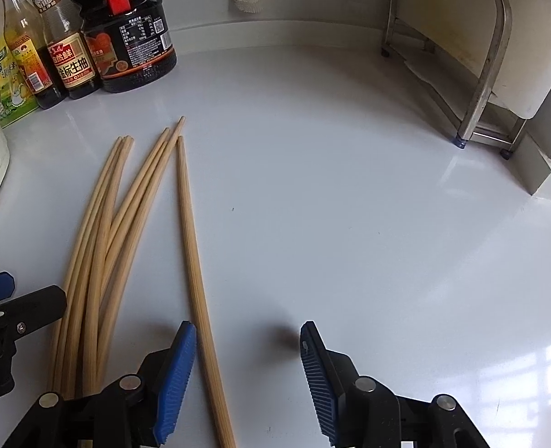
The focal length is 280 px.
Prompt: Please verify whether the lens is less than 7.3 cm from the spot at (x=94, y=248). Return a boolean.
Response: False

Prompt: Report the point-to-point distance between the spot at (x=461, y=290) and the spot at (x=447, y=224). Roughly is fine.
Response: 5 cm.

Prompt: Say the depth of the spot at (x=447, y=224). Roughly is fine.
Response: 16 cm.

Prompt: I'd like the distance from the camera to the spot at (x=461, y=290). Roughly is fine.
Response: 14 cm.

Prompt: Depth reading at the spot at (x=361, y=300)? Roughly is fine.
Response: 13 cm.

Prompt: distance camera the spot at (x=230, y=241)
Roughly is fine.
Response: 15 cm.

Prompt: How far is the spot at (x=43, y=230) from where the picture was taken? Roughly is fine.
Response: 16 cm.

